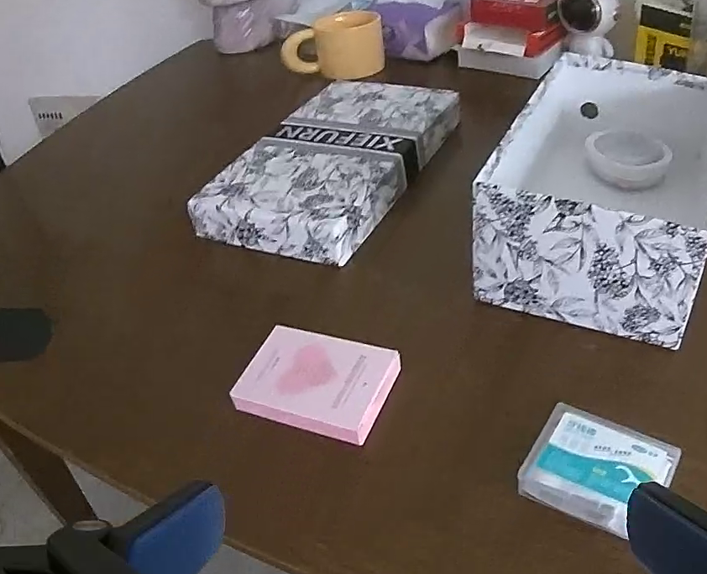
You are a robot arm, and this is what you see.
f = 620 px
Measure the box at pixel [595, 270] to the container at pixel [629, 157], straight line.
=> 223 mm
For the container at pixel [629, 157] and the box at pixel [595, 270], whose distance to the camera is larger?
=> the container
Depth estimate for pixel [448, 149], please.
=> 629 mm
